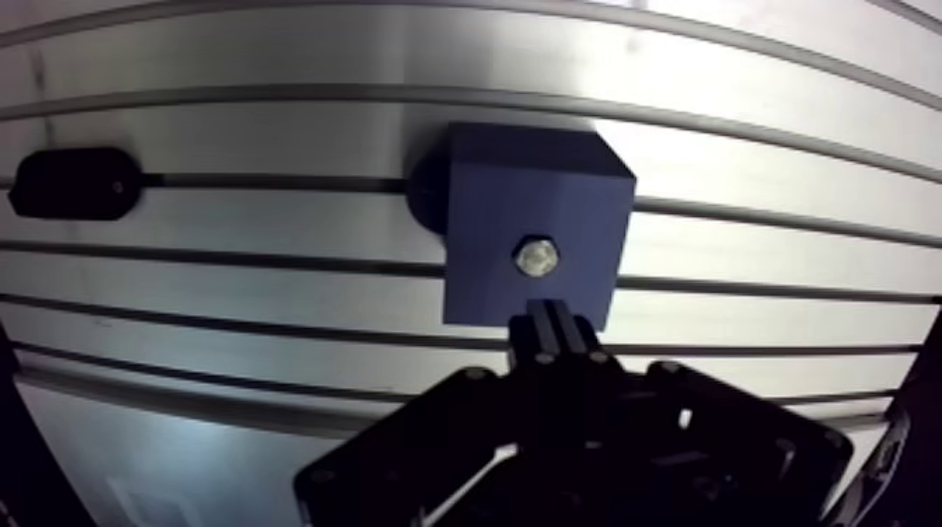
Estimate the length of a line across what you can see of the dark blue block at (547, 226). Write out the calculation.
Real span ~ 7.3 cm
Endpoints: (448, 224), (626, 229)
Apparent span = sqrt((626 - 448)**2 + (229 - 224)**2) = 178 px
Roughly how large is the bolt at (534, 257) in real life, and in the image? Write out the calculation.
Real span ~ 1.9 cm
Endpoints: (513, 257), (558, 257)
Apparent span = 558 - 513 = 45 px
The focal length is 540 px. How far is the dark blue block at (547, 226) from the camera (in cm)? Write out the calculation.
Distance = focal length * real span / apparent span = 540 * 7.3 / 178 = 22.1 cm
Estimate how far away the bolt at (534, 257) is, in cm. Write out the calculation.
Distance = focal length * real span / apparent span = 540 * 1.9 / 45 = 22.8 cm
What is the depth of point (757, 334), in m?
0.324
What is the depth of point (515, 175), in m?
0.204
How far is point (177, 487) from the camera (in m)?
0.406
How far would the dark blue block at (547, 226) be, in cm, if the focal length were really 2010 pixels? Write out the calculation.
Distance = focal length * real span / apparent span = 2010 * 7.3 / 178 = 82.4 cm
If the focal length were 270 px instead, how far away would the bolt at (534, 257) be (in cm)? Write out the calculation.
Distance = focal length * real span / apparent span = 270 * 1.9 / 45 = 11.4 cm
